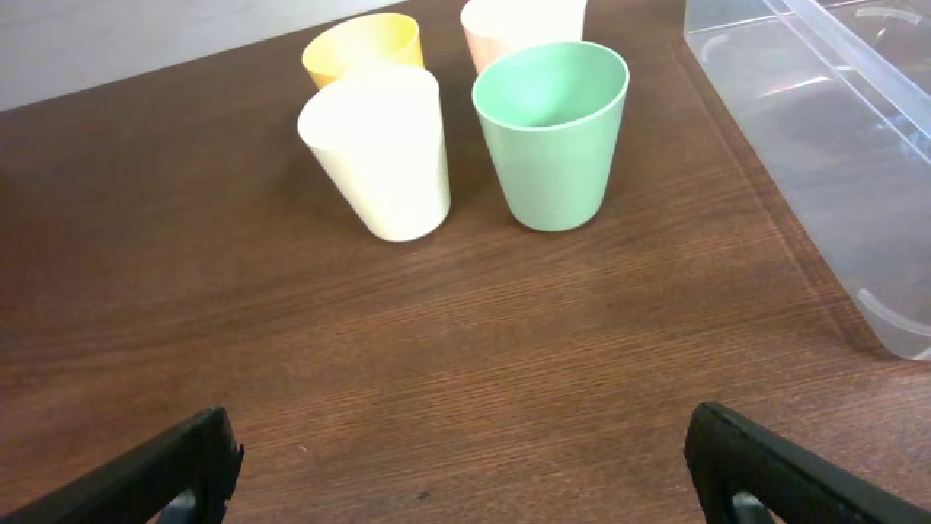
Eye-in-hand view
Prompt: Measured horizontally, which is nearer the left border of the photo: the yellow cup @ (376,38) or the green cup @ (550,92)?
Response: the yellow cup

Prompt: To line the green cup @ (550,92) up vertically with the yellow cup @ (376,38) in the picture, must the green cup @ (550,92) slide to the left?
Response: yes

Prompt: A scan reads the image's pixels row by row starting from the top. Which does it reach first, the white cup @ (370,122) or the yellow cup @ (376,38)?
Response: the yellow cup

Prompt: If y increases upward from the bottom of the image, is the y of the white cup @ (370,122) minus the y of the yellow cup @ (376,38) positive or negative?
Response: negative

